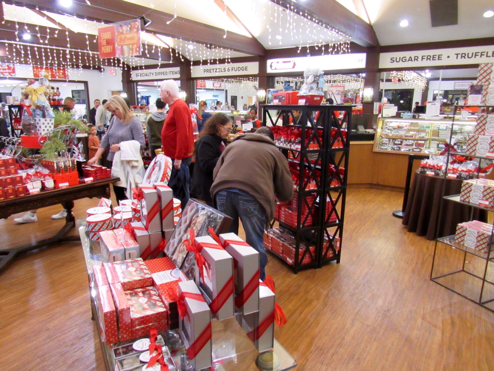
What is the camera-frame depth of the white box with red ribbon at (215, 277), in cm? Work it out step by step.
Edges: (213, 239), (215, 316)
True size parallel to the image plane ~ 27.0 cm
Apparent size = sqrt((215 - 213)**2 + (316 - 239)**2) = 77 px
Focal length ~ 330 px
Depth = focal length * true size / apparent size = 330 * 27.0 / 77 = 115.7 cm
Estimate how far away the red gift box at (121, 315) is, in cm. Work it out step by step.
Edges: (117, 282), (128, 340)
True size parallel to the image plane ~ 21.7 cm
Apparent size = sqrt((128 - 117)**2 + (340 - 282)**2) = 59 px
Depth = focal length * true size / apparent size = 330 * 21.7 / 59 = 121.4 cm
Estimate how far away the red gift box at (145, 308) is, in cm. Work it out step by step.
Edges: (124, 291), (165, 328)
True size parallel to the image plane ~ 21.1 cm
Apparent size = sqrt((165 - 124)**2 + (328 - 291)**2) = 55 px
Depth = focal length * true size / apparent size = 330 * 21.1 / 55 = 126.6 cm
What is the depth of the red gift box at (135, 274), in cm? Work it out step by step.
Edges: (118, 277), (149, 270)
True size parallel to the image plane ~ 14.1 cm
Apparent size = sqrt((149 - 118)**2 + (277 - 270)**2) = 32 px
Depth = focal length * true size / apparent size = 330 * 14.1 / 32 = 145.4 cm
